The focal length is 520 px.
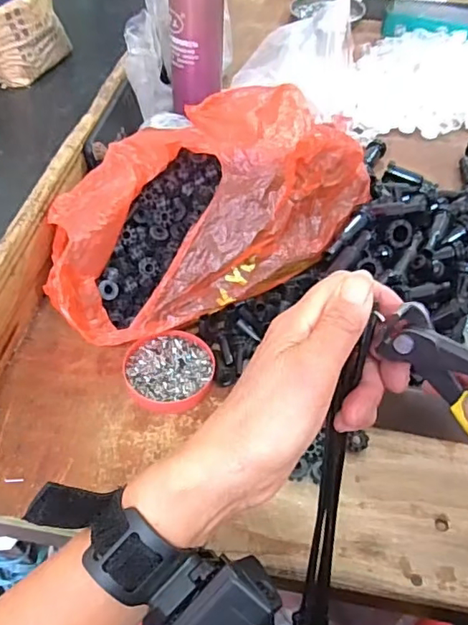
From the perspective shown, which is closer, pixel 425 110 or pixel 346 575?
pixel 346 575

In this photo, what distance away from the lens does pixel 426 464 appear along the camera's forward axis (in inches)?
16.93

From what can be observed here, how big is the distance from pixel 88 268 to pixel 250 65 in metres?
0.378

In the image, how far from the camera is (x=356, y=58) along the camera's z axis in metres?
0.911

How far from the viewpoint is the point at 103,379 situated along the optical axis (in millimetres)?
472

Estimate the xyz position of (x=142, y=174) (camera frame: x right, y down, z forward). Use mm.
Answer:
(-92, -134, 543)

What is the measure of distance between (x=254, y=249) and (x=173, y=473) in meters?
0.278

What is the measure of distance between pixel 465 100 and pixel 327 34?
29.3cm

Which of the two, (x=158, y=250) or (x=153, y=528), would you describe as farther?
(x=158, y=250)

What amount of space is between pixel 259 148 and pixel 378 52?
56.5 cm

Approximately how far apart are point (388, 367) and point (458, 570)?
198 millimetres

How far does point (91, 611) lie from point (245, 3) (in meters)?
1.115

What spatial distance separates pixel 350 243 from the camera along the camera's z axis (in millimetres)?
519

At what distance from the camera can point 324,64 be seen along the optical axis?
2.196 ft

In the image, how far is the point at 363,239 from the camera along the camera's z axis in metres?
0.519

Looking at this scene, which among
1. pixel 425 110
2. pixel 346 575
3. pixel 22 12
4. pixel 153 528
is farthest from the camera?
pixel 22 12

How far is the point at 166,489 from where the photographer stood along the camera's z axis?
229 millimetres

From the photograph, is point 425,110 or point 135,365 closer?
point 135,365

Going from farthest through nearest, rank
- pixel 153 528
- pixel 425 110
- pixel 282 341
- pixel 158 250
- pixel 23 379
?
1. pixel 425 110
2. pixel 158 250
3. pixel 23 379
4. pixel 282 341
5. pixel 153 528

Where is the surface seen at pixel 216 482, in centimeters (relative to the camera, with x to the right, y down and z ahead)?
(-0.8, 7.7, 22.9)

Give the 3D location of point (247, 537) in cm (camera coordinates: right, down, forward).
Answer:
(1.0, 16.9, 37.5)

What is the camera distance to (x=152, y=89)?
0.747m

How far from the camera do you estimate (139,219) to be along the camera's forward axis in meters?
0.552
